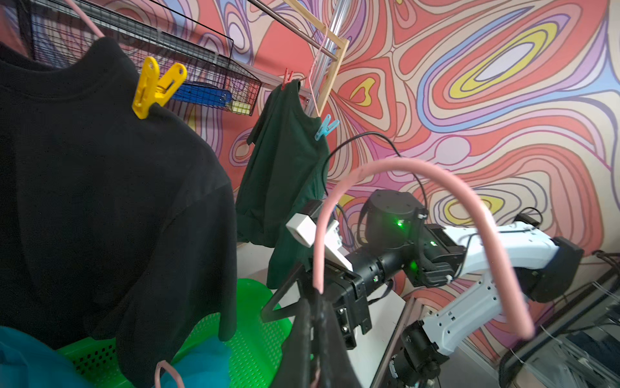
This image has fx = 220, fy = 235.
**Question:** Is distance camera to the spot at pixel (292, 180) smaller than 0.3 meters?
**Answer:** no

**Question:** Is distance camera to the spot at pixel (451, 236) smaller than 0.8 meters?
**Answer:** yes

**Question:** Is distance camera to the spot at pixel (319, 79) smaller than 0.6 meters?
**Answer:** no

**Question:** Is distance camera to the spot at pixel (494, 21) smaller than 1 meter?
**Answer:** yes

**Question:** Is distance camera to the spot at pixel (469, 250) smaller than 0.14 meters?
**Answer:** no

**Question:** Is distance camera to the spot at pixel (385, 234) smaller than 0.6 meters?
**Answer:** yes

